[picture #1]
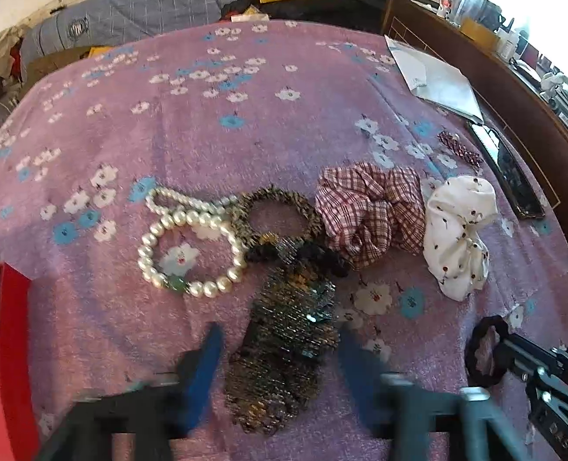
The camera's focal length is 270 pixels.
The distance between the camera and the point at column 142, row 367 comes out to 0.13 m.
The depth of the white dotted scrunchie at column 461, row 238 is 0.15 m.
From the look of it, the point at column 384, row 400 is 0.07 m from the camera.
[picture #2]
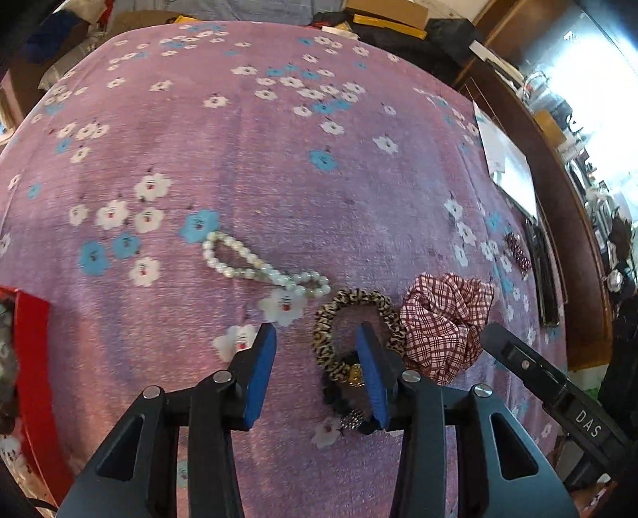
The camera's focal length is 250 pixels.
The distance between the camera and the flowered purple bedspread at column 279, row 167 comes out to 0.17 m.
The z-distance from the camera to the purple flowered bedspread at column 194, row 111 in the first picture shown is 0.25 m.
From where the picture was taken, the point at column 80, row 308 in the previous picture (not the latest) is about 0.14 m away.
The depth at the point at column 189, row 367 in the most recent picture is 0.11 m.
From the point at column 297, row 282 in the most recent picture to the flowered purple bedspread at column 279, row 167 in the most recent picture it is 0.08 m.
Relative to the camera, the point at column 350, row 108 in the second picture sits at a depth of 0.22 m.
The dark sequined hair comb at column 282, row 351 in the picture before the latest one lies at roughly 0.10 m from the camera.
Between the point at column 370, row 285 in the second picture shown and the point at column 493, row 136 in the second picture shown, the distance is 0.37 m.
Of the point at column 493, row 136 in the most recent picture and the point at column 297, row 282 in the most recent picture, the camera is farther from the point at column 493, row 136 in the most recent picture.
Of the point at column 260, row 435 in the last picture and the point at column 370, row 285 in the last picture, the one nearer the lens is the point at column 260, row 435 in the last picture.
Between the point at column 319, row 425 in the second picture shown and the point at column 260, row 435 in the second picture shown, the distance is 0.03 m.
